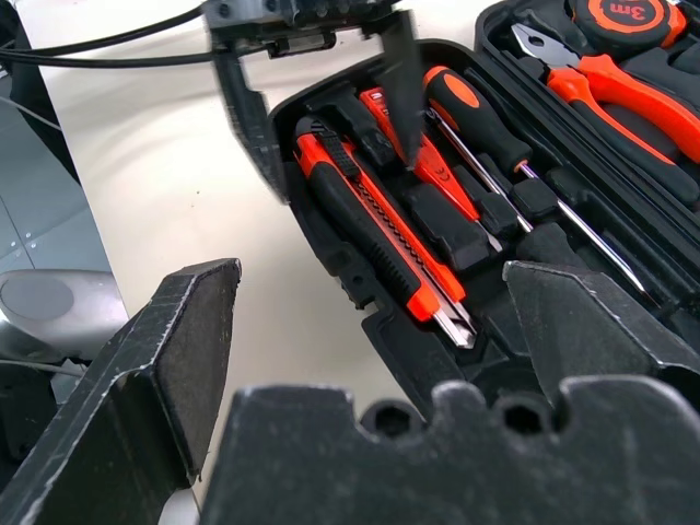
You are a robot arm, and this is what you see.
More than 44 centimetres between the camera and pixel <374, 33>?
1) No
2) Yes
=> 1
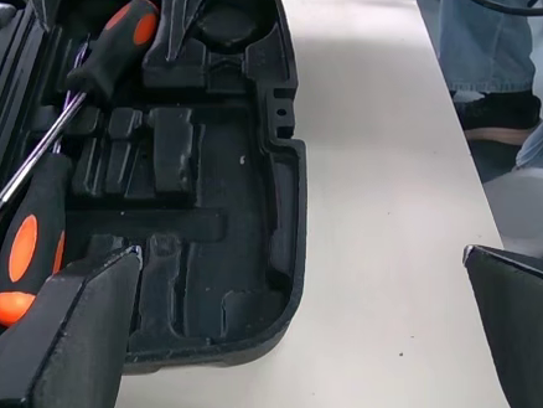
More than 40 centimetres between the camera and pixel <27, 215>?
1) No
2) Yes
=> 1
